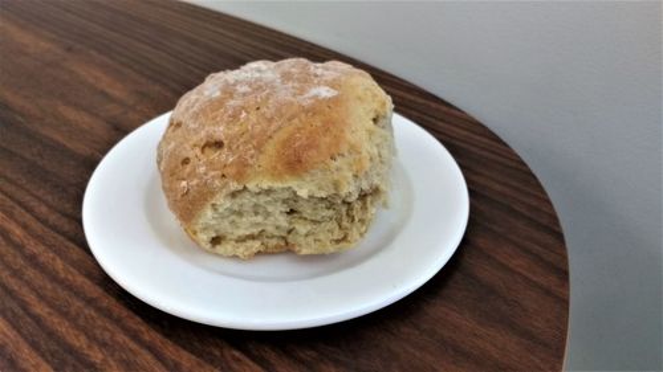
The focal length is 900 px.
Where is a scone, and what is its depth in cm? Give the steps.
Pixel: (277, 159)
Opposite edges: (163, 183), (391, 133)
Apparent span = √((391 − 163)² + (183 − 133)²) = 233 px
True span ≈ 10.0 cm
Depth = focal length × true span / apparent span = 900 × 10.0 / 233 = 38.6 cm
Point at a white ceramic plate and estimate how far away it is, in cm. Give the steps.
Pixel: (273, 277)
Opposite edges: (90, 245), (459, 240)
Apparent span = √((459 − 90)² + (245 − 240)²) = 369 px
True span ≈ 15.8 cm
Depth = focal length × true span / apparent span = 900 × 15.8 / 369 = 38.5 cm
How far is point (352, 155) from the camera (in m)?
0.379
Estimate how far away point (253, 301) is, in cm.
36.1
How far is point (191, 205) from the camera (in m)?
0.383
